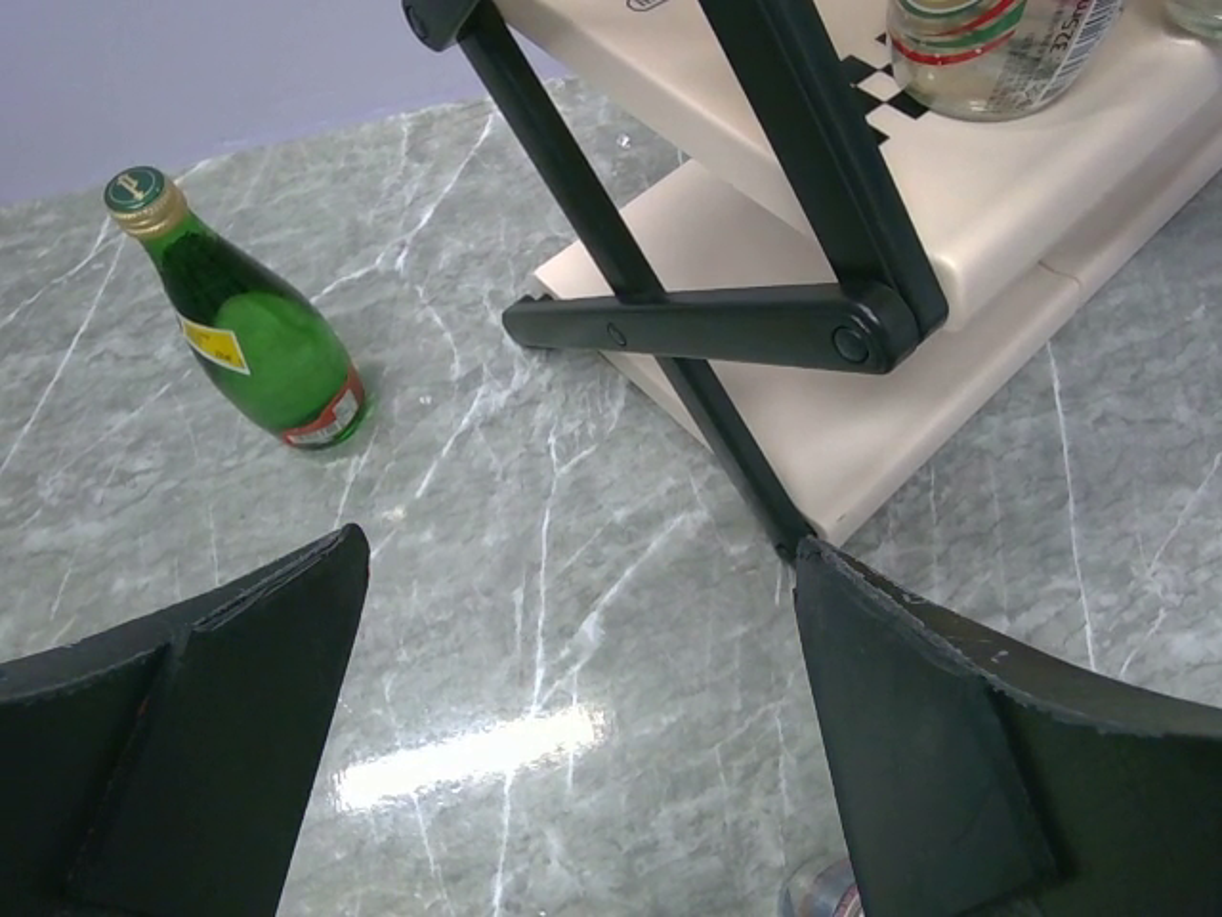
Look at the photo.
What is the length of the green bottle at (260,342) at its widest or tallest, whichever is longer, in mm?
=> It comes to about 181 millimeters.
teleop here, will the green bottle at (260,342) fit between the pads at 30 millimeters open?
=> Nope
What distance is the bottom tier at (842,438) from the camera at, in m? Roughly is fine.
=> Estimated at 0.41 meters.
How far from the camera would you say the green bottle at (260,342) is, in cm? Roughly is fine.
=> About 37 centimeters.
